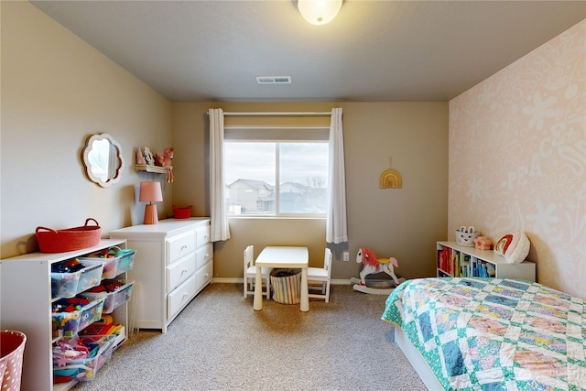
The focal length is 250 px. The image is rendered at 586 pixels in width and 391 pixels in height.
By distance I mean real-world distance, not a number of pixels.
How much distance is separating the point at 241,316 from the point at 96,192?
1722 mm

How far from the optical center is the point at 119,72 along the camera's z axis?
7.84ft

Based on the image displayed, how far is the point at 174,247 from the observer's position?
2344 mm

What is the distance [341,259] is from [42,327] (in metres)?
2.85

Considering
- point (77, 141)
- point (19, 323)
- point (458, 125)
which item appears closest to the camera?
point (19, 323)

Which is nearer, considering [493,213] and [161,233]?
[161,233]

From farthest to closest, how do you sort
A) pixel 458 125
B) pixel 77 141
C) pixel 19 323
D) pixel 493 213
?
1. pixel 458 125
2. pixel 493 213
3. pixel 77 141
4. pixel 19 323

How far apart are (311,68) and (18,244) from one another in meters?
2.54

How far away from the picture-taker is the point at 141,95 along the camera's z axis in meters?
2.73

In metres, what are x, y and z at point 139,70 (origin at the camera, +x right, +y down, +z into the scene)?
(-1.50, -1.23, 2.47)

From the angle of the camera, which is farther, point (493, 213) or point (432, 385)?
point (493, 213)

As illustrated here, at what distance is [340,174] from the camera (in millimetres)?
3219

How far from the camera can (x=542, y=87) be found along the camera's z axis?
80.9 inches

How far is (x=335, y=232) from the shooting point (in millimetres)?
3203

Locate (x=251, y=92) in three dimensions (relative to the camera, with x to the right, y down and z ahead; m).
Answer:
(-0.49, -1.22, 2.99)

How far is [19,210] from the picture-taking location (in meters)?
1.55

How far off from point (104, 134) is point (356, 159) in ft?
8.93

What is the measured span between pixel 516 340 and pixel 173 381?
6.55 feet

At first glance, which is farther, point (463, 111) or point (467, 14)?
point (463, 111)

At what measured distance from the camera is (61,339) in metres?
1.57

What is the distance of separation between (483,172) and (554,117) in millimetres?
833

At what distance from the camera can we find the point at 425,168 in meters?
3.34

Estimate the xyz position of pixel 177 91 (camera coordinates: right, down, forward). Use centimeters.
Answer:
(-137, -124, 300)
